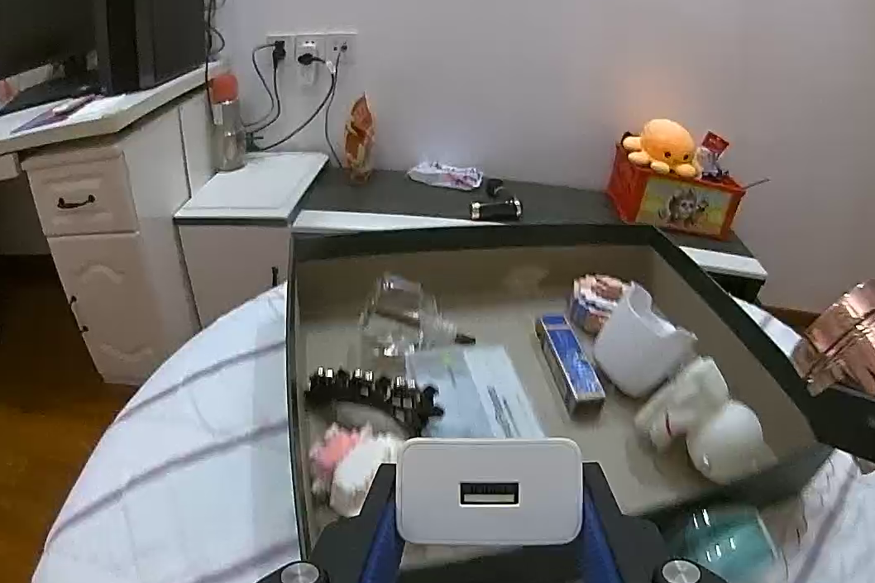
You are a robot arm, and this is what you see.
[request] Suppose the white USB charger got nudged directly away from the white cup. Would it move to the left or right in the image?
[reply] Left.
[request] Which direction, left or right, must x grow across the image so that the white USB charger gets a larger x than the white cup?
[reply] Left.
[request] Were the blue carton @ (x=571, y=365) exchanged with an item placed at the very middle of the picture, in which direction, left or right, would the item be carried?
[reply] Right.
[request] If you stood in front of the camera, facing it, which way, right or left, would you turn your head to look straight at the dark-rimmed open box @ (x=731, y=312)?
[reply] Left.
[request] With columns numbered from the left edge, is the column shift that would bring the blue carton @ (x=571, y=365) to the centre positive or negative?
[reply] Negative.
